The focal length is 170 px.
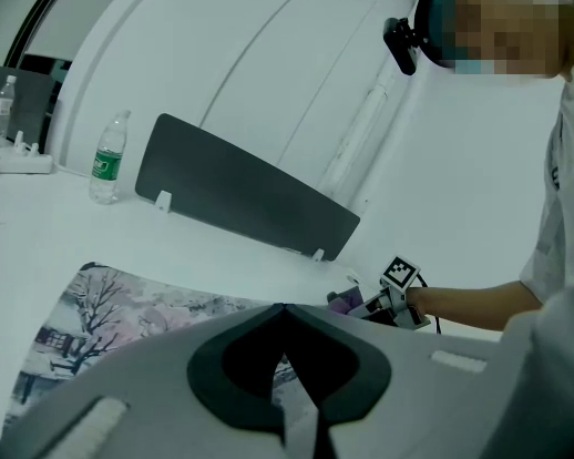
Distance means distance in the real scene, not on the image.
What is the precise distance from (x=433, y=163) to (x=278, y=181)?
72.6 centimetres

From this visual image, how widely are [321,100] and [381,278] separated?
65.7 centimetres

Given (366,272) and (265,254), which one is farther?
(366,272)

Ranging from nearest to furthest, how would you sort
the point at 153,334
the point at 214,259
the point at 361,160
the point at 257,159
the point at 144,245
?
the point at 153,334 < the point at 144,245 < the point at 214,259 < the point at 257,159 < the point at 361,160

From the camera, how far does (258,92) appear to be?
1.528 ft

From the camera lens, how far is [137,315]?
160 millimetres

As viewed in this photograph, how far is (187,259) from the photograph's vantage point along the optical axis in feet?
1.029

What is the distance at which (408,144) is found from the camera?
2.302 ft

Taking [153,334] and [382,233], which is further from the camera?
[382,233]

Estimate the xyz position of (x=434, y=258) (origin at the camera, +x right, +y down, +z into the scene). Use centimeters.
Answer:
(60.3, 12.3, 54.9)

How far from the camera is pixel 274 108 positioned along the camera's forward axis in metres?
0.509

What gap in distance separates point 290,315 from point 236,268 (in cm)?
31.4

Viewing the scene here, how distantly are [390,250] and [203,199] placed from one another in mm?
795

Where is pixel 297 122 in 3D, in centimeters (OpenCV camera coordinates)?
(4.1, -40.3, 56.1)

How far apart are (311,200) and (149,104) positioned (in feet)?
2.079

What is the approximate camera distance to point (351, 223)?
69.0 cm

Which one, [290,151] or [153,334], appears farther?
[290,151]

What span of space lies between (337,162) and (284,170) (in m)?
0.213

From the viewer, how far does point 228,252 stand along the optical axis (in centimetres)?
42.6

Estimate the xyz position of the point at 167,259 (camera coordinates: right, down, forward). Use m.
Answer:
(-0.231, 0.061, 0.280)

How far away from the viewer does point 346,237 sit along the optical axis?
0.722 meters

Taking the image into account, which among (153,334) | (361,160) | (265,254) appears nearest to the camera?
(153,334)

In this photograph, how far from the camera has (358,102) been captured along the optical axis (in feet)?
1.974
